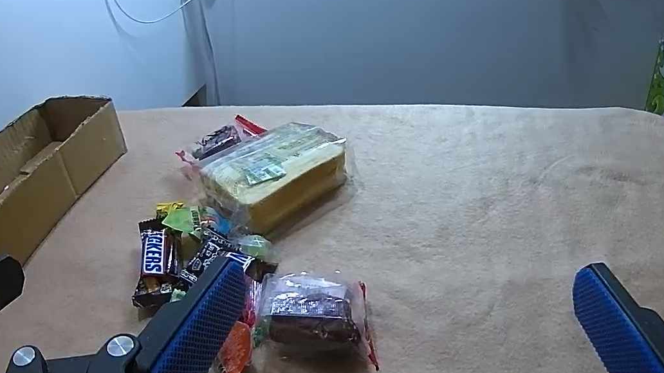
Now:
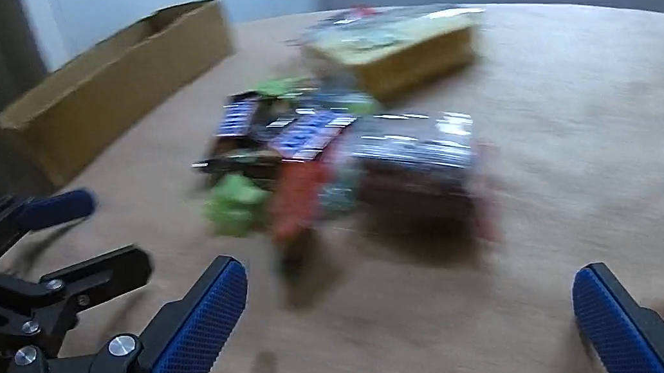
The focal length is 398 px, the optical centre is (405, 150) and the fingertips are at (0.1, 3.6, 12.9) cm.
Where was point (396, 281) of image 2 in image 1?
out of view
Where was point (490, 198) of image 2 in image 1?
[368, 323]
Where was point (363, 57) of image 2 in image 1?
[251, 195]
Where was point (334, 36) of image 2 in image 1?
[224, 169]
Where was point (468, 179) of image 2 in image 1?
[349, 310]
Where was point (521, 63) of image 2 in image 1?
[385, 185]
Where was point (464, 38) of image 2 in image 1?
[337, 164]
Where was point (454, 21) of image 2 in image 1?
[328, 150]
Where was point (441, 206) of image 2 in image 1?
[331, 344]
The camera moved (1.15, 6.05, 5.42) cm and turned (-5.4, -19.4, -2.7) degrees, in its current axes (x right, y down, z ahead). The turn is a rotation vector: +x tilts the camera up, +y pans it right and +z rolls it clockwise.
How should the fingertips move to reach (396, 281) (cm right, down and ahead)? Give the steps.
In image 1: out of view, so can't triangulate
Estimated depth ≈ 13.8 cm
Right of the camera ≈ -0.3 cm
Down from the camera ≈ 4.7 cm
Offset = (right, down, depth) - fingertips = (-0.3, 4.7, 13.8) - (0.1, 3.6, 12.9) = (-0.4, 1.1, 0.9) cm
Between the fingers? maybe
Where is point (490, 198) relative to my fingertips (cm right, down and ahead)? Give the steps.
In image 1: (368, 323)
Lens distortion: too large to triangulate
Estimated depth ≈ 16.6 cm
Right of the camera = (x - centre x) · depth / focal length = (490 - 405) · 16.6 / 398 = 3.5 cm
Down from the camera = (y - centre y) · depth / focal length = (198 - 150) · 16.6 / 398 = 2.0 cm
Offset = (right, down, depth) - fingertips = (3.5, 2.0, 16.6) - (0.1, 3.6, 12.9) = (3.4, -1.6, 3.7) cm
Between the fingers? no
